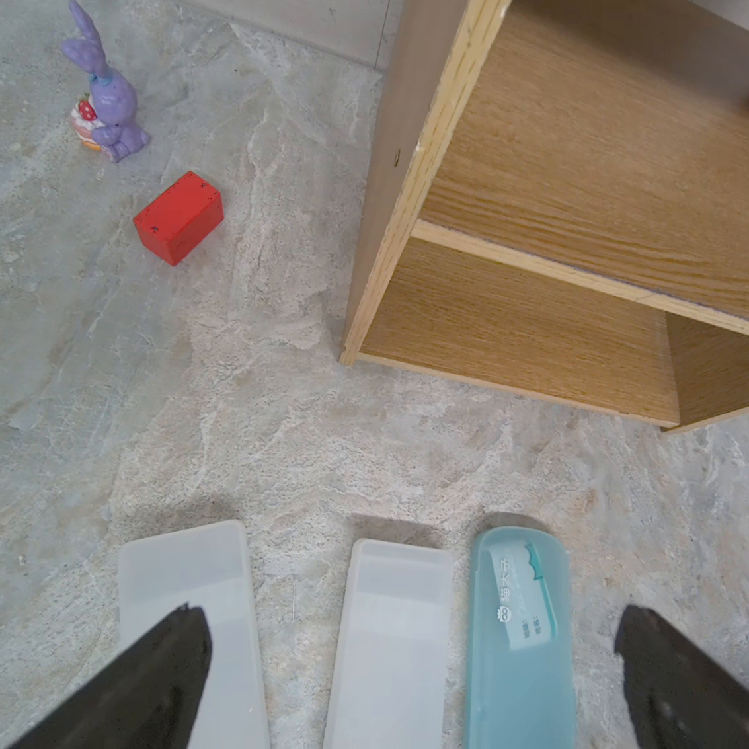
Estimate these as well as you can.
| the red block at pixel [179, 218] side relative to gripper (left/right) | left |
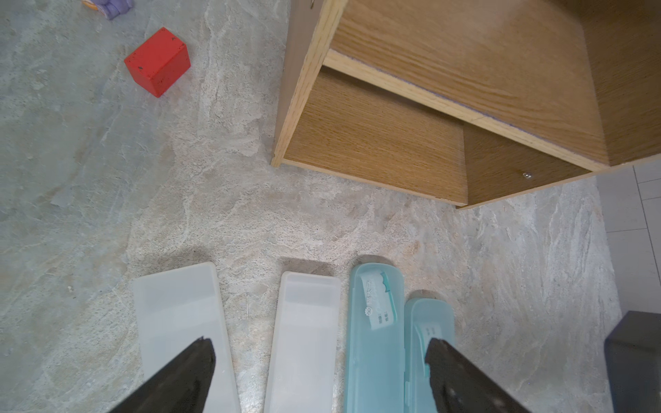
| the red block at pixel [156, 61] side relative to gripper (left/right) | left |
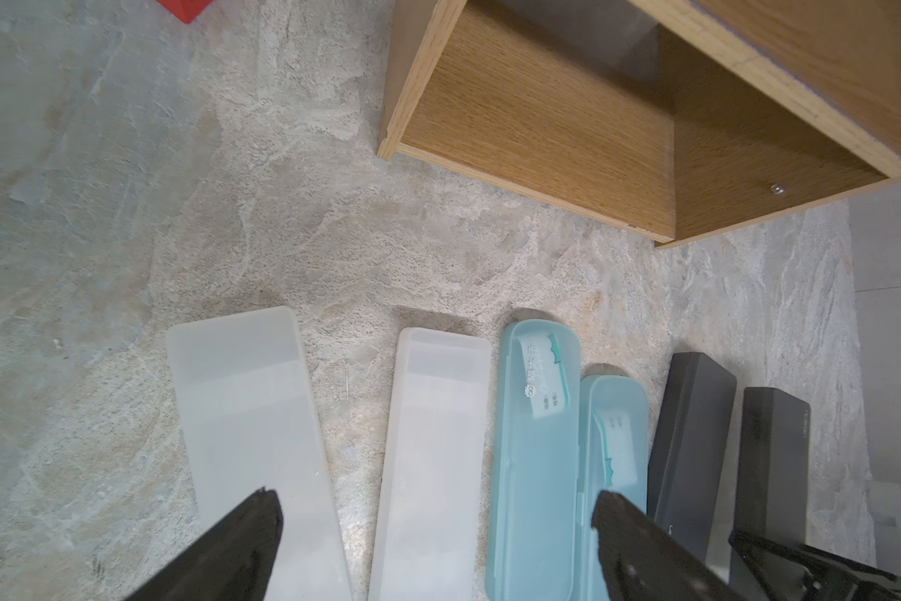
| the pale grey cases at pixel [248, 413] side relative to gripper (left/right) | left |
